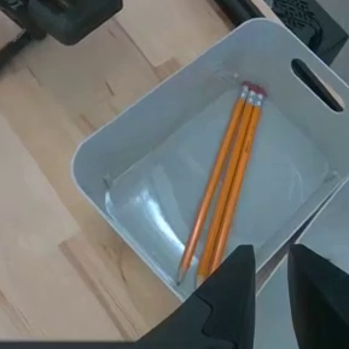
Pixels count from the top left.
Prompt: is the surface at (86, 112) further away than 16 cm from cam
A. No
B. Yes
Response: B.

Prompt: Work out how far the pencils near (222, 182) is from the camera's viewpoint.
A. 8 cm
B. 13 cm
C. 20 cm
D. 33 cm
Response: D.

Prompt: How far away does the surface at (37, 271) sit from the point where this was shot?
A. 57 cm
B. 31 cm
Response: B.

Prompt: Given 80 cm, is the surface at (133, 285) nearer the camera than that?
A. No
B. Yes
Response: B.

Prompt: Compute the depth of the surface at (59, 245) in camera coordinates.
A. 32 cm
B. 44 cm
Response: A.

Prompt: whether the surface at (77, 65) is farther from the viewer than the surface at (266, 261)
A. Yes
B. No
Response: A.

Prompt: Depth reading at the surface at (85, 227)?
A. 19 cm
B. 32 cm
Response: B.

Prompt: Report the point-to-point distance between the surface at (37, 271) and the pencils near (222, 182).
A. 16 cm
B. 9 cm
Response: A.

